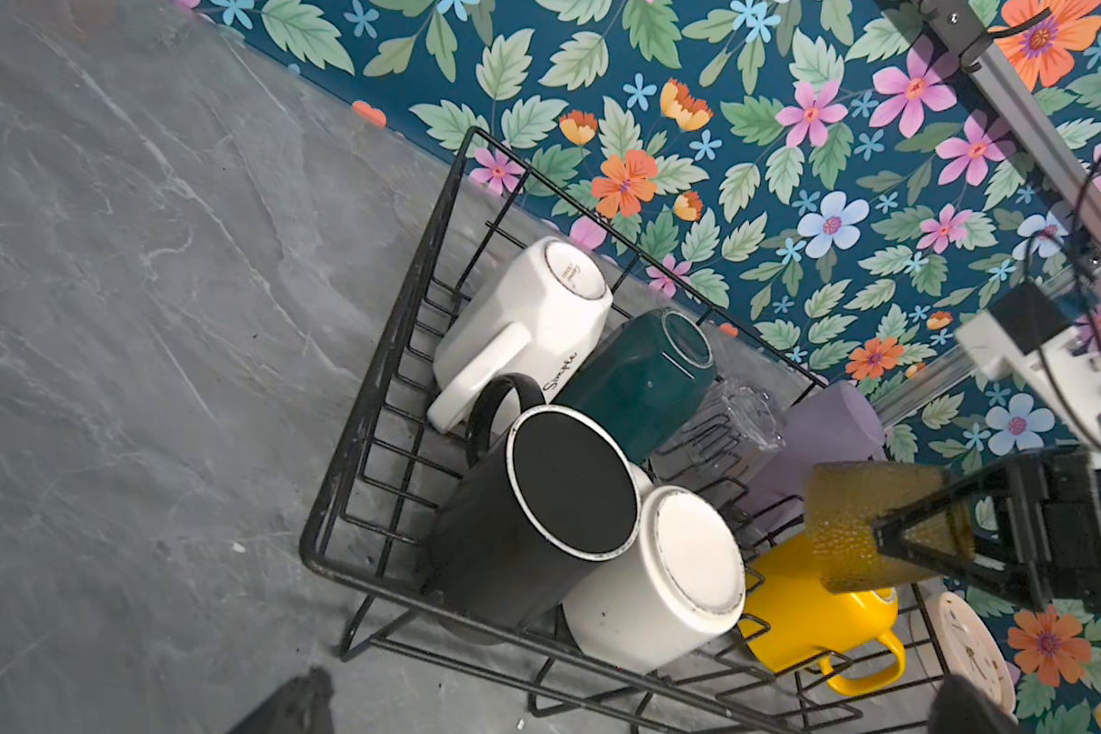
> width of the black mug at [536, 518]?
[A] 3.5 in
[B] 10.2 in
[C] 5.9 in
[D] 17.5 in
A
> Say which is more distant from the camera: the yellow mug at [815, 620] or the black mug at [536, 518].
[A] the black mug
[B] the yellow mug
B
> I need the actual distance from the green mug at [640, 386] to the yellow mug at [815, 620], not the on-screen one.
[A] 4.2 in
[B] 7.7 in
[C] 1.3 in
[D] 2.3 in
B
